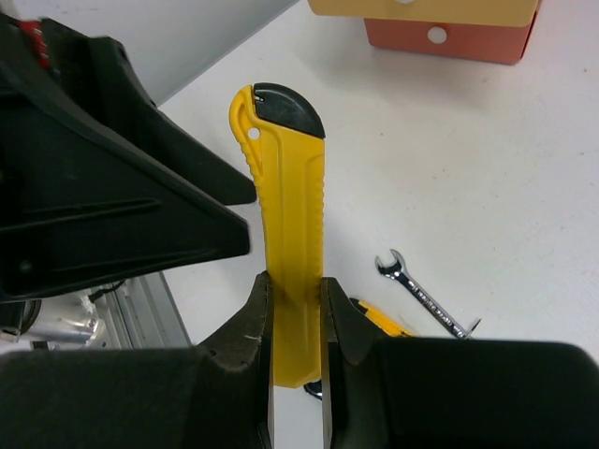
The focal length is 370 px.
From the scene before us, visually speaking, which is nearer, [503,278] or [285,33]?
[503,278]

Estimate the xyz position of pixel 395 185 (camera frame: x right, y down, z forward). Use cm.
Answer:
(10.2, -4.6, 41.3)

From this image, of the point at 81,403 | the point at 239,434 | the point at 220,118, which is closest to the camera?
the point at 81,403

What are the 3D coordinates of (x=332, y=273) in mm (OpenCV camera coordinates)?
(31, 51, 400)

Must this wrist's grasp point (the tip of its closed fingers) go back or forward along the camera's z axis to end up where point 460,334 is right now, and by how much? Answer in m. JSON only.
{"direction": "forward", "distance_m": 0.192}

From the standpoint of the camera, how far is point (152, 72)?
646mm

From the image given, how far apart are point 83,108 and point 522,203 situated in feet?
1.239

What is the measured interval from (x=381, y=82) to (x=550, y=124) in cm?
19.7

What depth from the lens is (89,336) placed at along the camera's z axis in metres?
0.446

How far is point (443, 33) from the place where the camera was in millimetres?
412

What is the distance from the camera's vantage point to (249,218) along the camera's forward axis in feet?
1.496

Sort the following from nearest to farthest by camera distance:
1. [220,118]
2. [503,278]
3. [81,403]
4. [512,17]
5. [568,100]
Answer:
1. [81,403]
2. [512,17]
3. [503,278]
4. [568,100]
5. [220,118]

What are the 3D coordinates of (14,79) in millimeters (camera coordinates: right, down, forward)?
(-81, -42, 102)

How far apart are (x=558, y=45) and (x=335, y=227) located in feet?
1.066

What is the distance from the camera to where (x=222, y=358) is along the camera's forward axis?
70 mm

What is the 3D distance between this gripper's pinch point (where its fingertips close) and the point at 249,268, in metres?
0.291

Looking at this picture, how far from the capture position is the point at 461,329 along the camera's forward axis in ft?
1.120

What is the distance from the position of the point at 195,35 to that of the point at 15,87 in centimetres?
61.5

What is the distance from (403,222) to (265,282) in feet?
0.951

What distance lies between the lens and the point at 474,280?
35.4cm

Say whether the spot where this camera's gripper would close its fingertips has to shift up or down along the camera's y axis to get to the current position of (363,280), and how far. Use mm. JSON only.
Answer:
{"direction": "down", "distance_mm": 33}

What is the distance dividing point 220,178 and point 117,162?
0.101 metres

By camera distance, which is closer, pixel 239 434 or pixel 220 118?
pixel 239 434

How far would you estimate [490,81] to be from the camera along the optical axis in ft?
1.380

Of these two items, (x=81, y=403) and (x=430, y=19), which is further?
(x=430, y=19)

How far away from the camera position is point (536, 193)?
1.195 feet

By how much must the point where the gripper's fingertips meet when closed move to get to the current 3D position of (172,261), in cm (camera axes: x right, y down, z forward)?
(-4.6, -1.1, -1.6)
